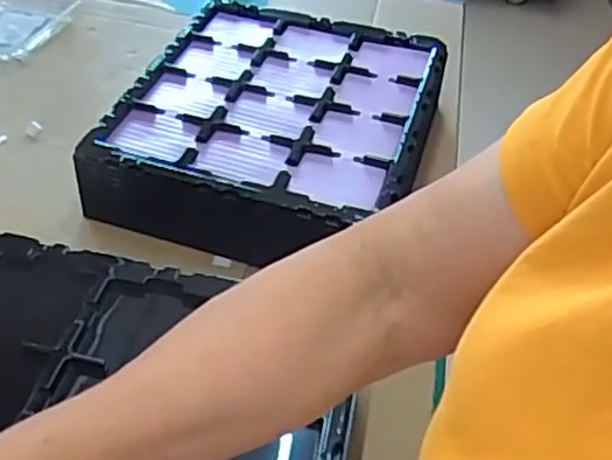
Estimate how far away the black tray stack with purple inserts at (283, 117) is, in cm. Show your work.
Edge pixels: (78, 144), (427, 141)
Physical size ≈ 42.8 cm
Apparent size = √((427 − 78)² + (144 − 141)²) = 349 px
Focal length ≈ 720 px
Depth = focal length × physical size / apparent size = 720 × 42.8 / 349 = 88.3 cm
